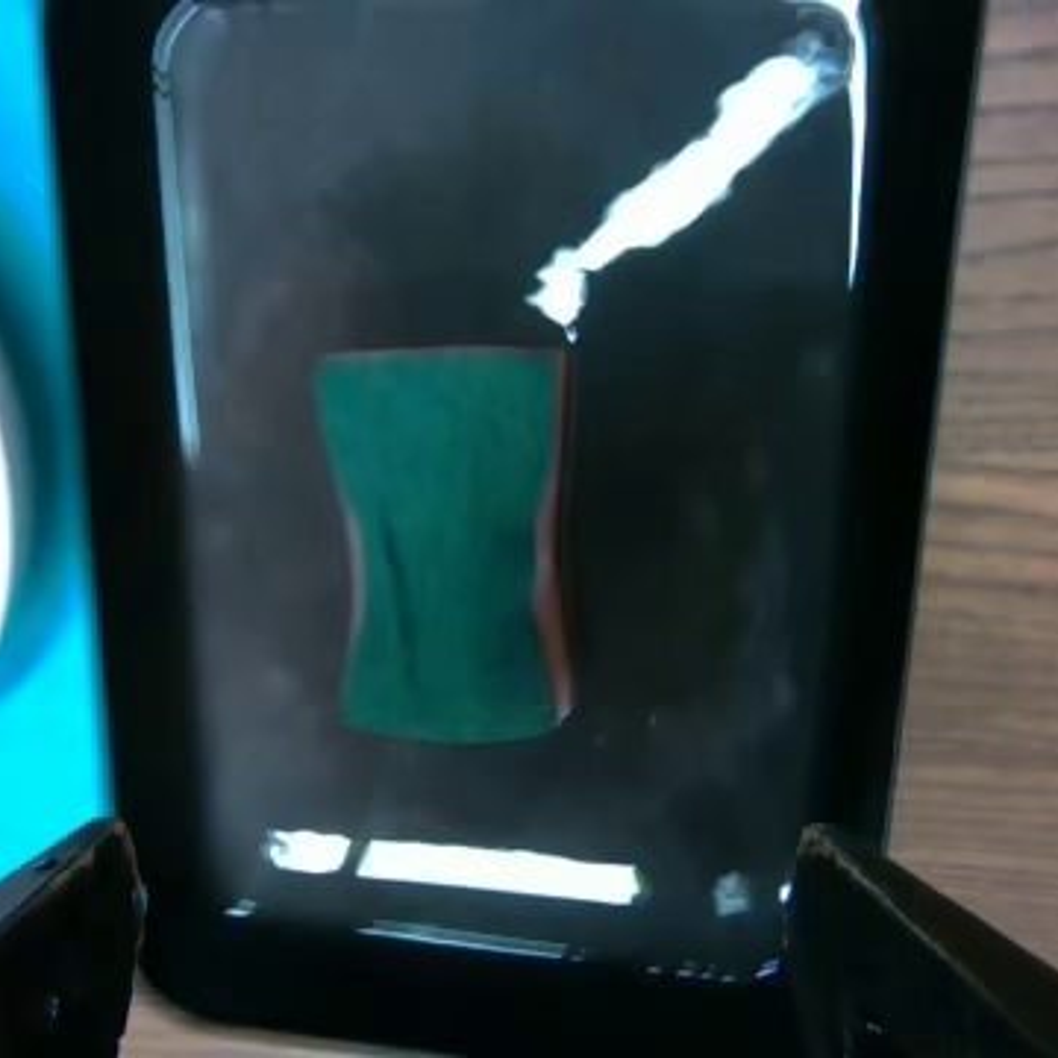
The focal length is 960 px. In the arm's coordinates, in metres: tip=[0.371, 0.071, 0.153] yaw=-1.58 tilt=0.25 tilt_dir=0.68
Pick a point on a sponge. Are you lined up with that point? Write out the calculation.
Sponge: pixel (445, 545)
Going straight down, the gripper lands at: (560, 522)
Offset right in the image ≈ -0.030 m
Offset up in the image ≈ -0.006 m
Image right, in the arm's axes = (cos(yaw), sin(yaw)) = (cos(-1.58), sin(-1.58)) = (-0.009, -1.000)
Image up, in the arm's axes = (-sin(yaw), cos(yaw)) = (1.000, -0.009)
Move = offset right * image right + offset up * image up = -0.030 * (-0.009, -1.000) + (-0.006) * (1.000, -0.009) = (-0.006, 0.030) m
New position = tip + move = (0.371, 0.071) + (-0.006, 0.030) = (0.365, 0.101) m
Length of the move = sqrt((-0.006)^2 + 0.030^2) = 0.031 m
Lined up (within 0.02 m)? 0.031 >= 0.02, so no
